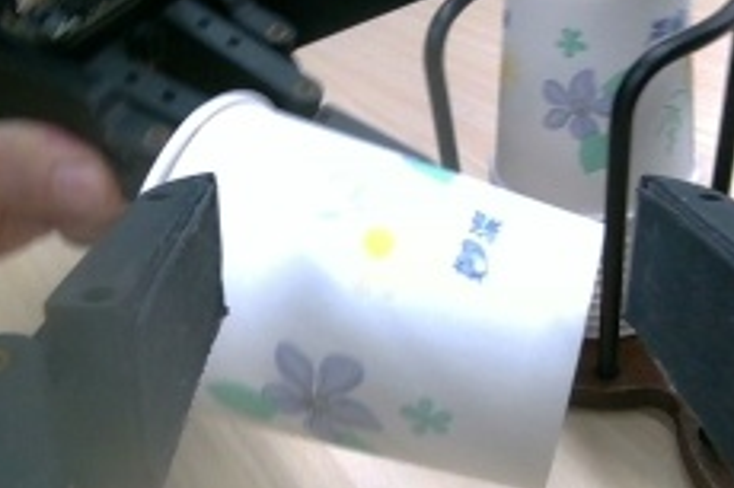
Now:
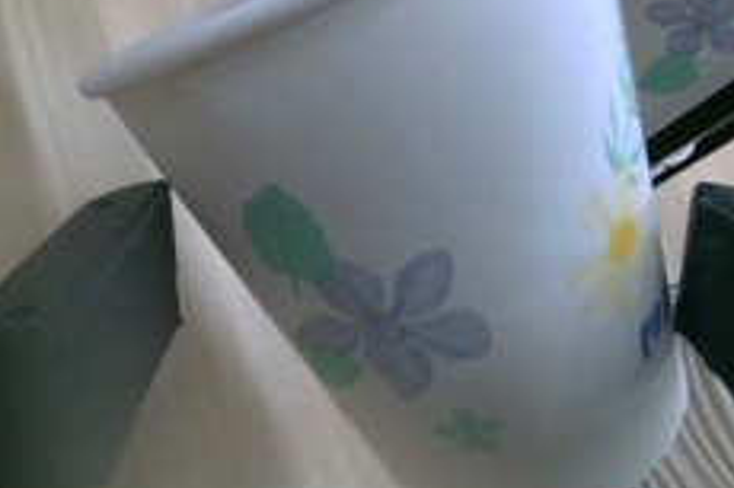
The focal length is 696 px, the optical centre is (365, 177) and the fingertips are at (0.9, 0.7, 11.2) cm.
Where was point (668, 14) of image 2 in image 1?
[558, 118]
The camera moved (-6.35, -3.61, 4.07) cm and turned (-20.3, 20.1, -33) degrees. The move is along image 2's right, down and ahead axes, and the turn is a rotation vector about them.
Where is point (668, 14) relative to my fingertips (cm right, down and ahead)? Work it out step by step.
Same point in image 1: (558, 118)
Lens distortion: small
Without the rotation = (558, 118) rotated by (20.3, -20.1, 33) degrees = (398, -76)
Parallax in x = 398 − 668 = -270 px
Pixels from centre = 398 − 365 = 33 px
Depth = (focal length × move right − pixels from centre × move ahead) / parallax = (696 × (-6.35) − 33 × 4.07) / (-270) = (-4419.6 − 134.31) / (-270) = -4553.91 / (-270) = 16.9 cm
Right of the camera = (x − centre x) × depth / focal length = (668 − 365) × 16.9 / 696 = 7.4 cm
Down from the camera = (y − centre y) × depth / focal length = (14 − 177) × 16.9 / 696 = -4.0 cm
From the fingertips = (right, down, depth) − fingertips = (7.4, -4.0, 16.9) − (0.9, 0.7, 11.2) = (6.5, -4.7, 5.7) cm
Between the fingers? no
